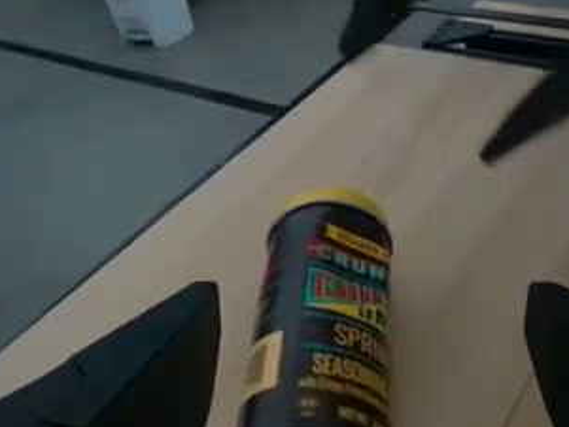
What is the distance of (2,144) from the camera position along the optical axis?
2372 mm

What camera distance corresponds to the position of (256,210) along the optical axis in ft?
1.045

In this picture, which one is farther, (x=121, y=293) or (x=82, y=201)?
(x=82, y=201)

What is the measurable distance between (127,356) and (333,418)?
0.109 meters

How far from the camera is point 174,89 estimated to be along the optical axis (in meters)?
2.446

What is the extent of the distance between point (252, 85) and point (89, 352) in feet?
7.648

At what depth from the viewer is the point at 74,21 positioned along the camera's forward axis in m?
3.236

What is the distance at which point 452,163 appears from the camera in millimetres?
317

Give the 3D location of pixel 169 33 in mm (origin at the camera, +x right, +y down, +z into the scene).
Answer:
(-518, -819, 2796)

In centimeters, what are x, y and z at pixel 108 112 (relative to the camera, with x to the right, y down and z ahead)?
(-67.7, -39.3, 241.0)

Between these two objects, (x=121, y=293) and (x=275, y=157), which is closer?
(x=121, y=293)

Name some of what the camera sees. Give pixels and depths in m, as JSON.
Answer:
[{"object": "jar", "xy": [316, 363], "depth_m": 0.184}]

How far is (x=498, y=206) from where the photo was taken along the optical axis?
286mm

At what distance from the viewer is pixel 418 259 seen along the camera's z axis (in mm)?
270

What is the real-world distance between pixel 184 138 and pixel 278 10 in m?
1.019

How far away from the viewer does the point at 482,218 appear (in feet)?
0.925

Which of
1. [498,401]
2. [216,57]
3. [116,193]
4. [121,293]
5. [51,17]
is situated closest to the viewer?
[498,401]

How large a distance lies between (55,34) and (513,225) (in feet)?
10.684
